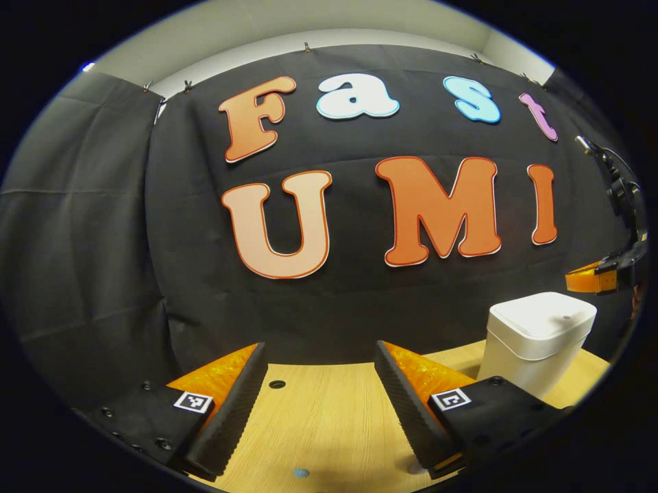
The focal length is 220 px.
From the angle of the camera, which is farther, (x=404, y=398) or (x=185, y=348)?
(x=185, y=348)

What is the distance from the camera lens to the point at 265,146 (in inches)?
20.00

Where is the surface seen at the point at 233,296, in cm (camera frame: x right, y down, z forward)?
(-26.7, 16.0, 55.9)

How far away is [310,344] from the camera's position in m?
0.553

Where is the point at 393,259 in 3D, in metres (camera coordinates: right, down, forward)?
(0.152, 0.035, 0.496)

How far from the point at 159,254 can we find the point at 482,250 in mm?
959

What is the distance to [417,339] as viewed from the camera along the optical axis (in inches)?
20.46

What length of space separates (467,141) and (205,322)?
0.966m

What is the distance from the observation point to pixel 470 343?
51.1 centimetres

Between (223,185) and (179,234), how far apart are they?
0.722 feet

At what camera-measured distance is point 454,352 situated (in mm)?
484

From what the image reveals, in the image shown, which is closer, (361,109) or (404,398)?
(404,398)

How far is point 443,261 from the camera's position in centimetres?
48.6

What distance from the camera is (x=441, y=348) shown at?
0.516 meters

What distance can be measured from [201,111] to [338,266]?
2.469ft

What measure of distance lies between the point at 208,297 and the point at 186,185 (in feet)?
1.306

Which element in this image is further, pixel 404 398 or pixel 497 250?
pixel 497 250

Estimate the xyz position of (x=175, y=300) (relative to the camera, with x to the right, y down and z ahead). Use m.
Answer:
(-0.506, 0.203, 0.574)

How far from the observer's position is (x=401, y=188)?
0.472m

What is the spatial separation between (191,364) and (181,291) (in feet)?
1.121

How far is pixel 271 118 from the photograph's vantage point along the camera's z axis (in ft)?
1.640
